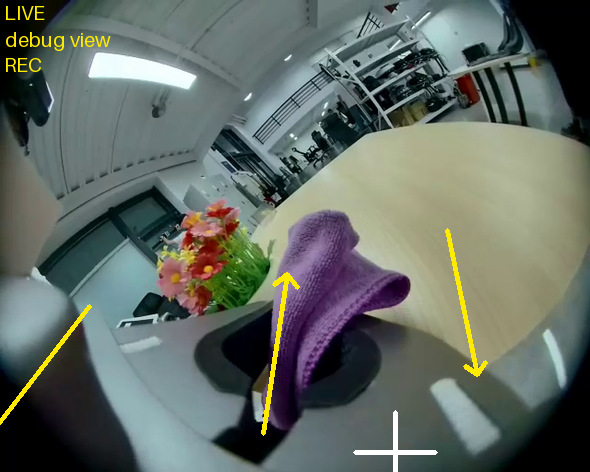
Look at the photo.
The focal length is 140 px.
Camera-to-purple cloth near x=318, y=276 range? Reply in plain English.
3.1in from the camera.

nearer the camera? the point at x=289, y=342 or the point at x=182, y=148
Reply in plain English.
The point at x=289, y=342 sits closer.

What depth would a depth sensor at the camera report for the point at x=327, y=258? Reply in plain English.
Its depth is about 3.2in.

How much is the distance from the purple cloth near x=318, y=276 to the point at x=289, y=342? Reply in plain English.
roughly 1.8in

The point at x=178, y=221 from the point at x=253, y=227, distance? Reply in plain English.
Close to 59.0in.

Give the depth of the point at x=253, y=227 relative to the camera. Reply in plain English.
Roughly 103.7in from the viewpoint.

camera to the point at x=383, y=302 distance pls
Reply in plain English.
3.2in or so.

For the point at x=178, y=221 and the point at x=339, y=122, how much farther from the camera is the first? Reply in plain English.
Around 25.5in deeper.

